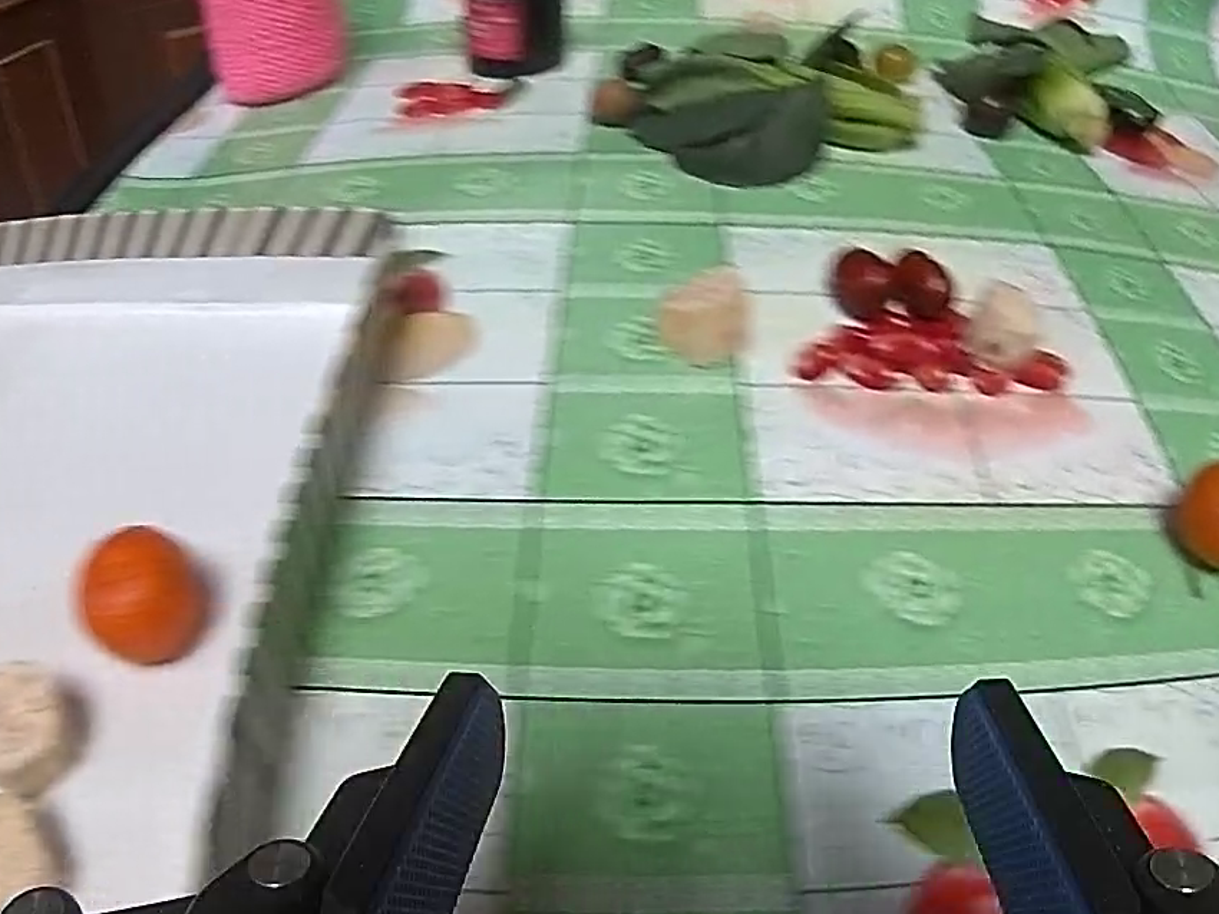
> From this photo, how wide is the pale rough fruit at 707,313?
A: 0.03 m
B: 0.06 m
A: 0.03 m
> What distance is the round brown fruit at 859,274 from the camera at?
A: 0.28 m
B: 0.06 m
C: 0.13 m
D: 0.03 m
A: 0.28 m
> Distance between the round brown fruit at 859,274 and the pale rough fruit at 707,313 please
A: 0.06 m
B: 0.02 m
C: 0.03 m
A: 0.06 m
